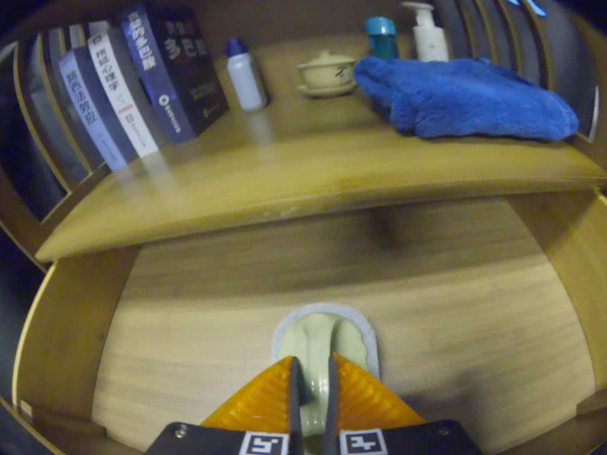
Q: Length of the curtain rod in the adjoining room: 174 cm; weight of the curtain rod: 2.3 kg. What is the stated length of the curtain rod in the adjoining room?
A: 174 cm
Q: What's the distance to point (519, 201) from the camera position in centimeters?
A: 23.8 centimetres
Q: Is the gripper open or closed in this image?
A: The gripper is nearly closed, with its fingers around a handle.
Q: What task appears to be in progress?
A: The gripper appears to be sweeping or wiping a wooden surface with a handheld tool.
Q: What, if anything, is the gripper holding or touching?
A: The pale handle of a brush-like tool
